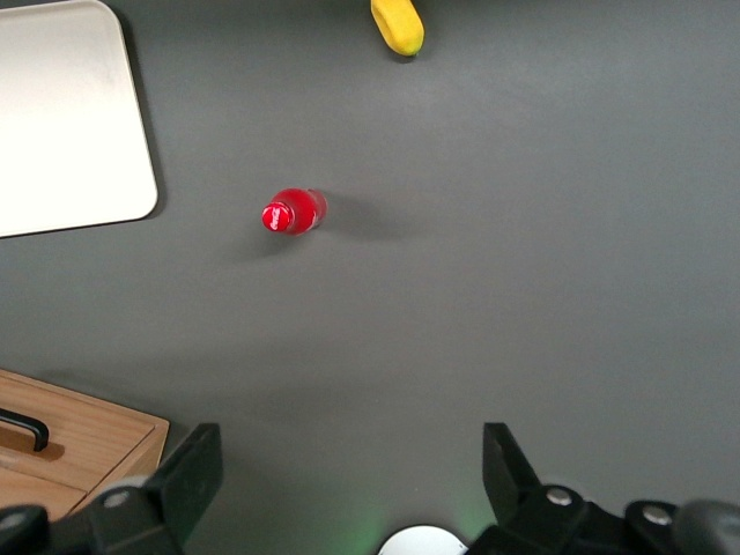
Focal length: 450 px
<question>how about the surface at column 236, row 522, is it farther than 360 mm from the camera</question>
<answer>Yes</answer>
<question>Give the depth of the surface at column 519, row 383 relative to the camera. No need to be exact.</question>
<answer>657 mm</answer>
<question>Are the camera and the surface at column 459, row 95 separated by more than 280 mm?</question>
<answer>Yes</answer>
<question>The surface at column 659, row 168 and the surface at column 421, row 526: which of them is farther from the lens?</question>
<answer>The surface at column 421, row 526</answer>
